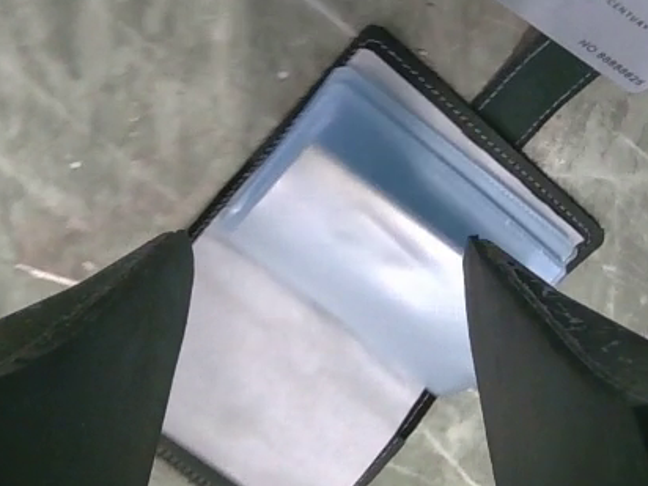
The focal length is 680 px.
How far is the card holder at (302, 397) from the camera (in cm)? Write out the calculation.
Physical span ≈ 15.2 cm
Edges: (175, 468), (489, 128)
Apparent span = √((489 - 175)² + (468 - 128)²) = 463 px
Depth = focal length · physical span / apparent span = 680 · 15.2 / 463 = 22.3 cm
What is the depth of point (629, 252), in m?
0.227
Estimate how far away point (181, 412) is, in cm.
22.3
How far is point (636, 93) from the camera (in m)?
0.211
